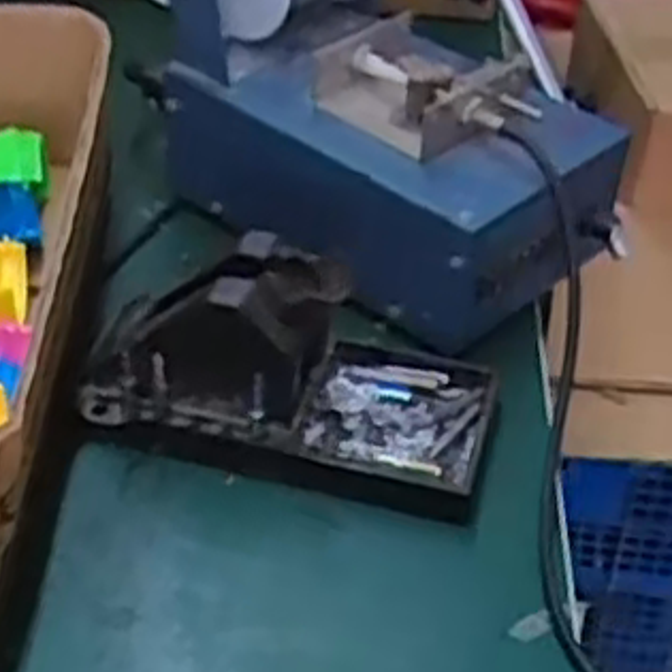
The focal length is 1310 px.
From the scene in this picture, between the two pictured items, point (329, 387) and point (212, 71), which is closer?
point (329, 387)

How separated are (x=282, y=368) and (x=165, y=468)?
0.205ft

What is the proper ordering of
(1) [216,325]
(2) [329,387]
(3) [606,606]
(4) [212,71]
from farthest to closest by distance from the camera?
(3) [606,606] → (4) [212,71] → (2) [329,387] → (1) [216,325]

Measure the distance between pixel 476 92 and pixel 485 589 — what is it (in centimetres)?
21.2

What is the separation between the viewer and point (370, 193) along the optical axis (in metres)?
0.539

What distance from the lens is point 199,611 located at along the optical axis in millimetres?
443

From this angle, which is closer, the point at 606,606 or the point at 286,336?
the point at 286,336

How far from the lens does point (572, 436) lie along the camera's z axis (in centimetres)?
80.3

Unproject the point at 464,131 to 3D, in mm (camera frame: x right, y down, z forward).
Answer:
(53, -84, 548)

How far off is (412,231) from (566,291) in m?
0.088

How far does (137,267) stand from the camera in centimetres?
63.5

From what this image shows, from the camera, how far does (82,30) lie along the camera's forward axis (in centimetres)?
58.2

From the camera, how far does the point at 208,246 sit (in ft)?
2.011

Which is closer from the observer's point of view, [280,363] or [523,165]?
[280,363]

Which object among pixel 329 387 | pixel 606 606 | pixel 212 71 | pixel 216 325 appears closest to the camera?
pixel 216 325

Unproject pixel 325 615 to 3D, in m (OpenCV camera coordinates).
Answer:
(-0.004, 0.096, 0.445)

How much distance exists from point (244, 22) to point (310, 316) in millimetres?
191

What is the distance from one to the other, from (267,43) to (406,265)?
0.136 meters

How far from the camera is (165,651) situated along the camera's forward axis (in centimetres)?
43.1

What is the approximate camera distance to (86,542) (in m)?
0.459

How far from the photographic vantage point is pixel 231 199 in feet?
1.964

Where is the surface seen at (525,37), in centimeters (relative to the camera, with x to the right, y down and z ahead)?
(8.5, -13.3, 59.8)

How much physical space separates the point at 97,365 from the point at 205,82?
0.483 feet
